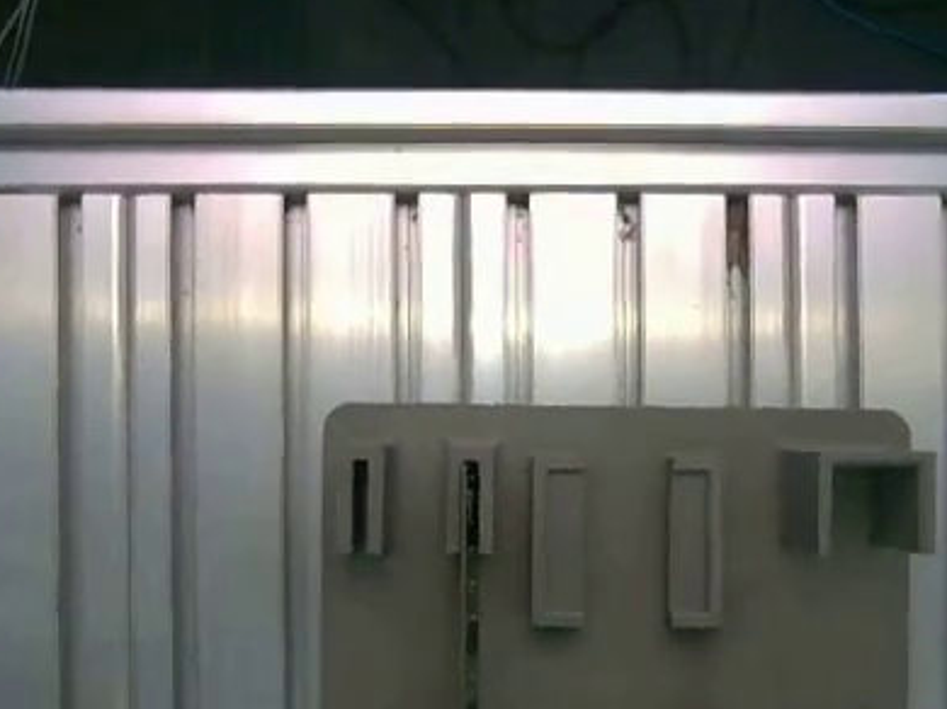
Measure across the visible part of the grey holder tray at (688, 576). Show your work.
Physical span ≈ 20.5 cm
Edges: (324, 643), (906, 651)
Apparent span = √((906 - 324)² + (651 - 643)²) = 582 px
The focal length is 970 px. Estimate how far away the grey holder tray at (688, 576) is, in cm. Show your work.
Depth = focal length × physical span / apparent span = 970 × 20.5 / 582 = 34.2 cm
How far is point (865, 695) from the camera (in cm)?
33.8
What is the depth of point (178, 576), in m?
0.341
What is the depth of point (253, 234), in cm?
34.2
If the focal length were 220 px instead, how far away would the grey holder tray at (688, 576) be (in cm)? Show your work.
Depth = focal length × physical span / apparent span = 220 × 20.5 / 582 = 7.7 cm
